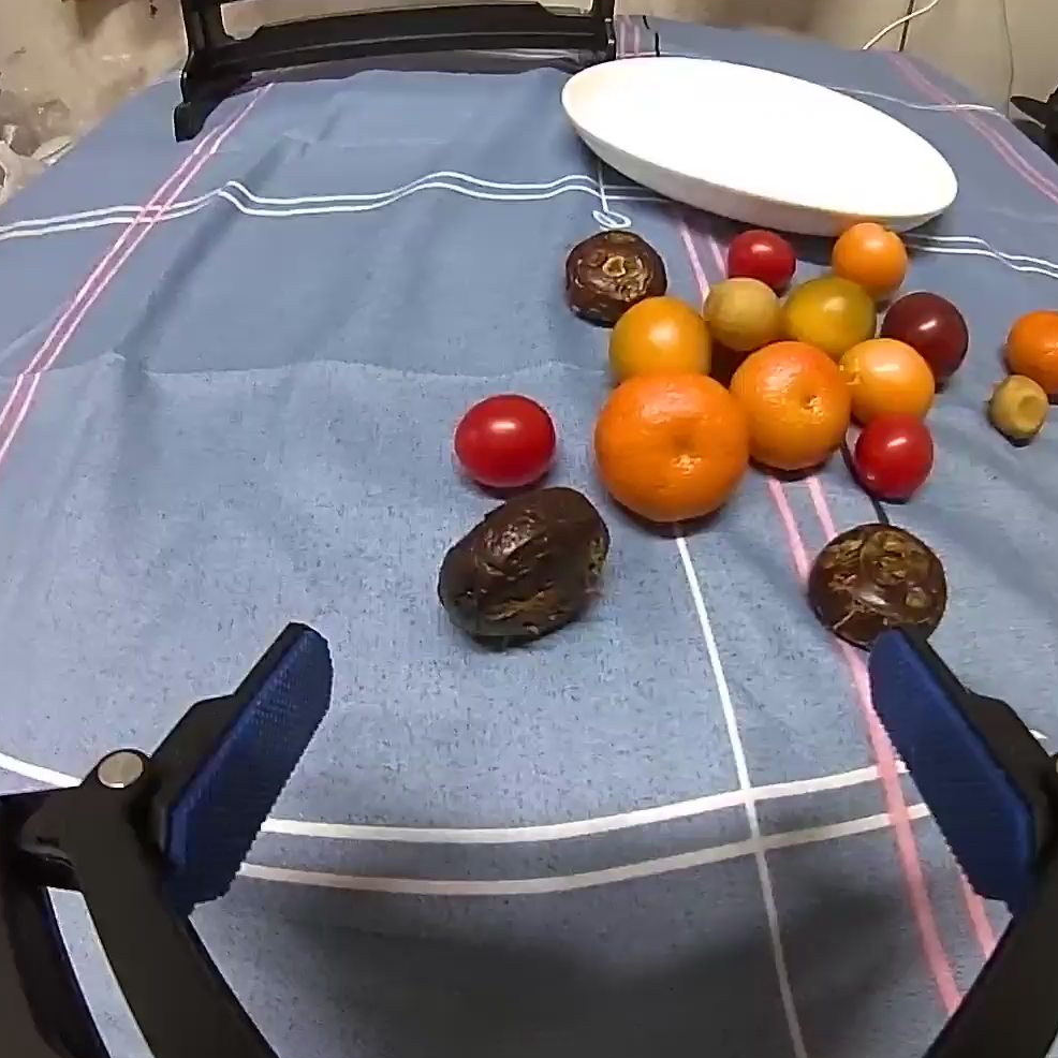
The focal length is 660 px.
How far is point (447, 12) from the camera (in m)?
0.432
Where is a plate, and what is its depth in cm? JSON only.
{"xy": [748, 145], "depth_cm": 40.2}
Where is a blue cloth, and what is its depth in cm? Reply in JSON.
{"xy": [152, 436], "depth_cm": 20.2}
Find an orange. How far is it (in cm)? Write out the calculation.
Location: (671, 436)
Opposite edges: (594, 447), (748, 447)
Span in pixels = 748 - 594 = 154 px
Physical span ≈ 4.4 cm
Depth = focal length × physical span / span in pixels = 660 × 4.4 / 154 = 18.9 cm
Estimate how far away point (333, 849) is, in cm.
12.8
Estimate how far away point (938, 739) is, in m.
0.080
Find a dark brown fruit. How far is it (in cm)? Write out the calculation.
Location: (522, 572)
Opposite edges: (452, 618), (601, 519)
Span in pixels = √((601 - 452)² + (618 - 519)²) = 179 px
Physical span ≈ 4.3 cm
Depth = focal length × physical span / span in pixels = 660 × 4.3 / 179 = 15.9 cm
